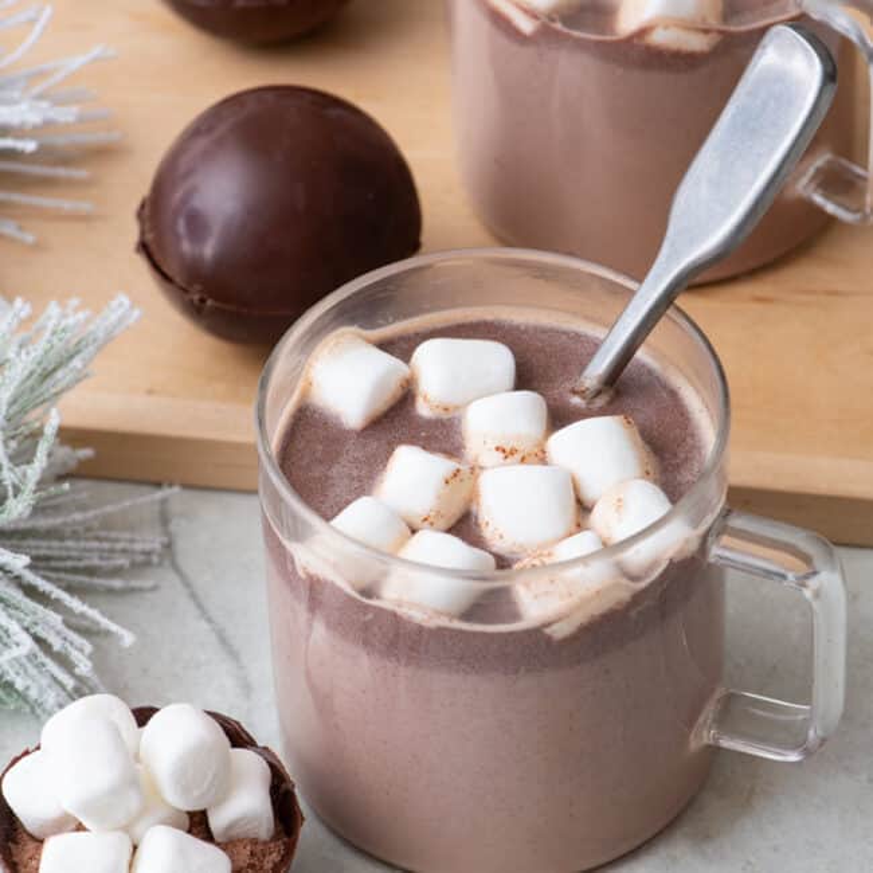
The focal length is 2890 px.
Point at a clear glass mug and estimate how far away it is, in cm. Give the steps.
Location: (554, 680)
Opposite edges: (398, 266), (602, 862)
Span in pixels = √((602 - 398)² + (862 - 266)²) = 630 px
True span ≈ 11.1 cm
Distance = focal length × true span / span in pixels = 2890 × 11.1 / 630 = 50.9 cm
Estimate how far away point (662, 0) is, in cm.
57.8
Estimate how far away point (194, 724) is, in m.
0.51
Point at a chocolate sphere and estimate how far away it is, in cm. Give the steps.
Location: (276, 210)
Opposite edges: (155, 269), (396, 148)
Span in pixels = √((396 - 155)² + (269 - 148)²) = 270 px
True span ≈ 5.7 cm
Distance = focal length × true span / span in pixels = 2890 × 5.7 / 270 = 61.0 cm
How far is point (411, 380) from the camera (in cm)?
53.7
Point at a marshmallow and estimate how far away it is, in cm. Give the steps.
Location: (435, 583)
Opposite edges: (380, 592), (493, 558)
Span in pixels = √((493 - 380)² + (592 - 558)²) = 118 px
True span ≈ 2.0 cm
Distance = focal length × true span / span in pixels = 2890 × 2.0 / 118 = 49.0 cm
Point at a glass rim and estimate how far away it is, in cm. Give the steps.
Location: (505, 572)
Opposite edges: (255, 415), (727, 427)
Span in pixels = √((727 - 255)² + (427 - 415)²) = 472 px
True span ≈ 8.2 cm
Distance = focal length × true span / span in pixels = 2890 × 8.2 / 472 = 50.2 cm
